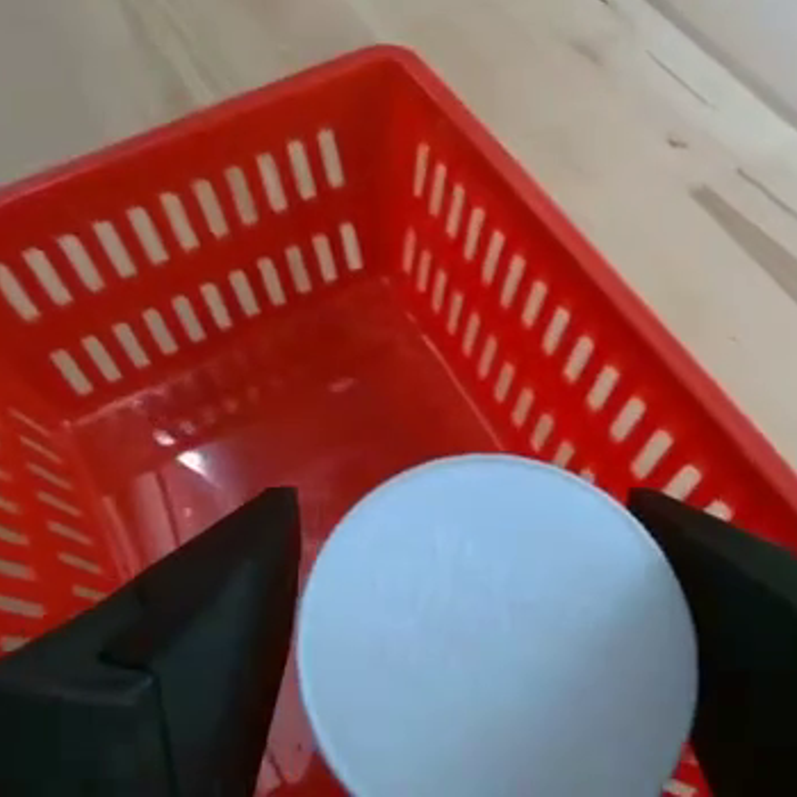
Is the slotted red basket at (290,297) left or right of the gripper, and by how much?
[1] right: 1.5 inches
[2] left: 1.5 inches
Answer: [2]
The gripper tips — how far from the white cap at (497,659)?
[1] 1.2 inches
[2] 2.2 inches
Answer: [1]
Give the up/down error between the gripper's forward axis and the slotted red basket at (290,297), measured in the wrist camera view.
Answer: Up: 0.5 inches.
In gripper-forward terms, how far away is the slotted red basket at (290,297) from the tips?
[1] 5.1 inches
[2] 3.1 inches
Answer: [2]
